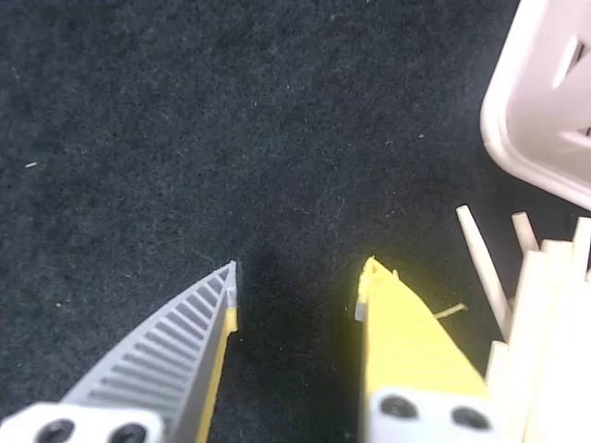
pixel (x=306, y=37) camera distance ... 13.2 cm
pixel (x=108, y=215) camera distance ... 12.8 cm
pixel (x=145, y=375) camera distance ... 8.4 cm
